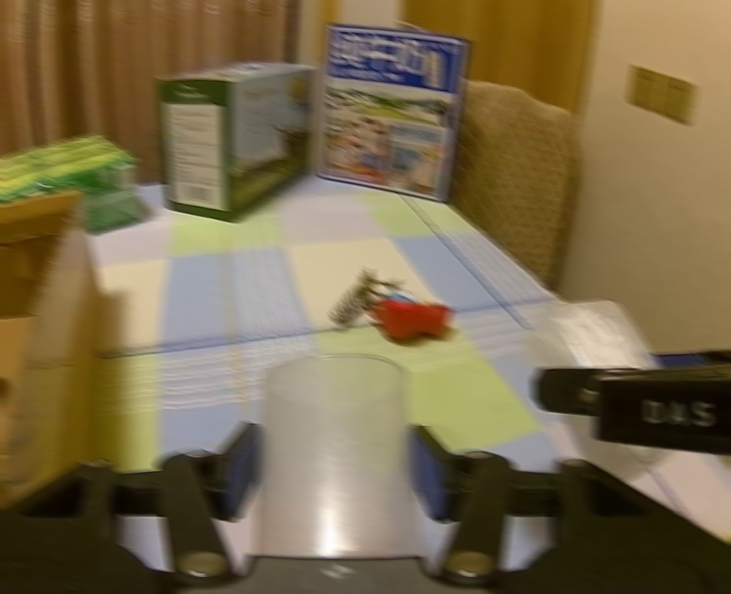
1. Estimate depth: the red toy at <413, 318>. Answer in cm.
I'd say 41.6 cm.
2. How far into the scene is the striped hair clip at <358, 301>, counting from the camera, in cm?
Roughly 46.5 cm from the viewpoint.
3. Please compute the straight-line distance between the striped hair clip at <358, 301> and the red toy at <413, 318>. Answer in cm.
Straight line: 7.2 cm.
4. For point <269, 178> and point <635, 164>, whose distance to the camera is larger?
Point <635, 164> is the farther one.
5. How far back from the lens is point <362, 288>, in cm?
Somewhere near 47.0 cm.
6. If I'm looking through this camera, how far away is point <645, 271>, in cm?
87.2 cm.
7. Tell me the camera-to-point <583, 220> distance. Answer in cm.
103.0 cm from the camera.
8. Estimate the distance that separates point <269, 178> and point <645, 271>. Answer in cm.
Estimated: 80.1 cm.
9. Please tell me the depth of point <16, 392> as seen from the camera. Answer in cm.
Point <16, 392> sits about 15.1 cm away.
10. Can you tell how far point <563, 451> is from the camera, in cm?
Close to 32.7 cm.
